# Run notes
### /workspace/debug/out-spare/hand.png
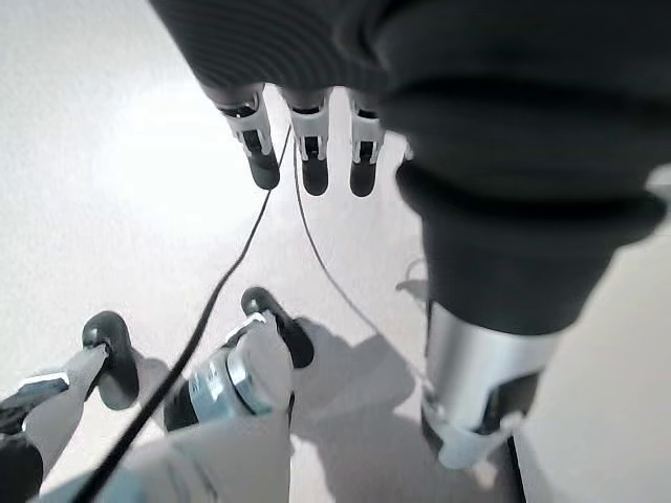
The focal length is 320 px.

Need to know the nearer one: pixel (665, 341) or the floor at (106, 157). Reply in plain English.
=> Pixel (665, 341), by the look of it.
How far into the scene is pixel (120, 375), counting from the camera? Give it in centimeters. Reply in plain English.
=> It's roughly 62.6 cm from the lens.
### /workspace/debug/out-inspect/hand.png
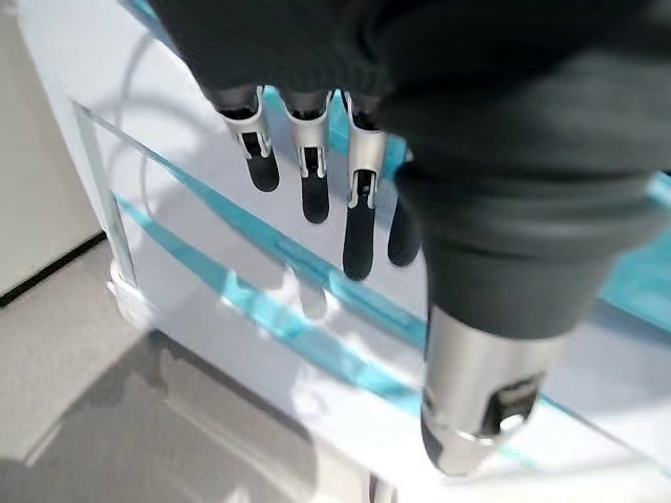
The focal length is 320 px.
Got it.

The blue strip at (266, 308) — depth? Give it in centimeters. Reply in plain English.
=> 32.4 cm from the camera.
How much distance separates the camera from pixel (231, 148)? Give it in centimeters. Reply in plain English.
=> That's 21.7 cm.
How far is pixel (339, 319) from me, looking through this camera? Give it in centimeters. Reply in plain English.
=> The depth is 27.9 cm.
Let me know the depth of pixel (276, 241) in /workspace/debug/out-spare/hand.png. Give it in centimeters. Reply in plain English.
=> I'd say 66.5 cm.
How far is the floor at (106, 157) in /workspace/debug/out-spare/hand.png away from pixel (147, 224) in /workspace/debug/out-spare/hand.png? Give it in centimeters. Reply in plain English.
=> About 14.4 cm.
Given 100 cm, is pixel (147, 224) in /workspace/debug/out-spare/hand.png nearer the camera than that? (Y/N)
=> Y
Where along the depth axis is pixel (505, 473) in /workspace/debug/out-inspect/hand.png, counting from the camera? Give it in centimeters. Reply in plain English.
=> Approximately 33.0 cm.
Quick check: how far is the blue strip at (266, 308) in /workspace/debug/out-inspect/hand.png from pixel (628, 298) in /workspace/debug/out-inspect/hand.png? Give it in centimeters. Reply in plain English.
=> Close to 26.8 cm.
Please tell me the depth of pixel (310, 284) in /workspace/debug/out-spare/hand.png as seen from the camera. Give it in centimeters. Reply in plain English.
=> 67.4 cm or so.
